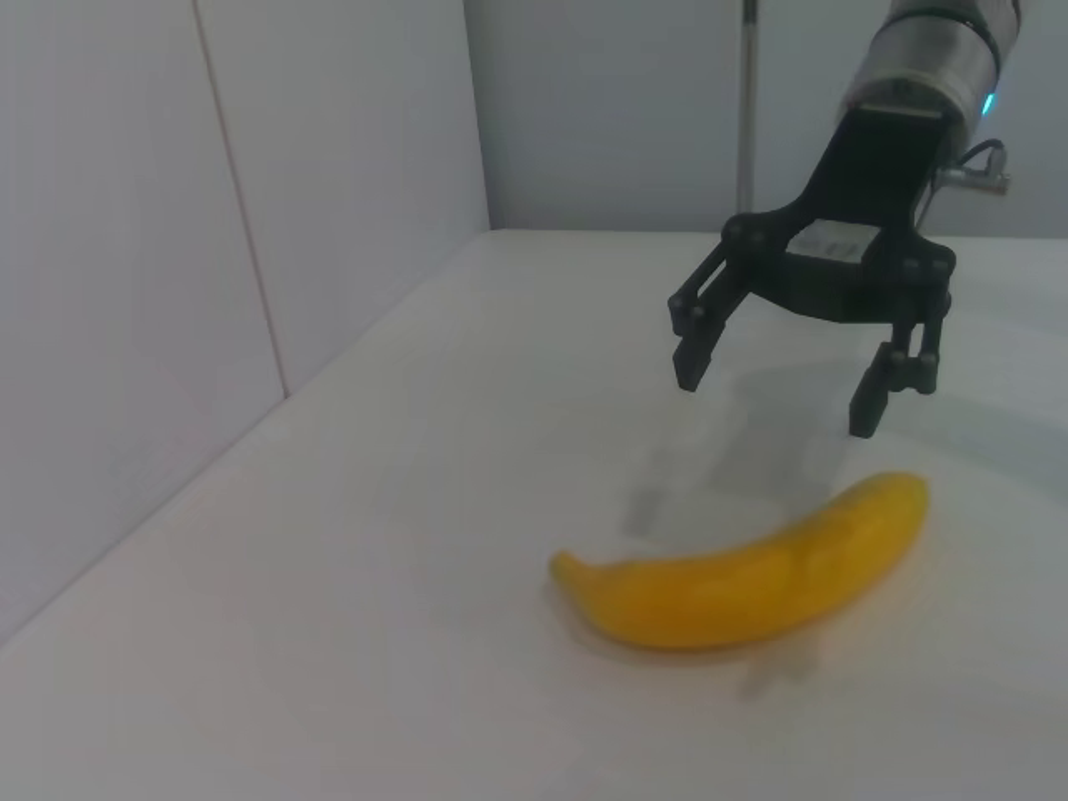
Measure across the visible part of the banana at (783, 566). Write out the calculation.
Physical size ≈ 15.9 cm
Endpoints: (583, 615), (919, 533)
Size in the image = √((919 - 583)² + (615 - 533)²) = 346 px
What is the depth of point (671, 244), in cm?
86.9
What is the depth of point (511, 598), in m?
0.47
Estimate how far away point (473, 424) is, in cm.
61.9
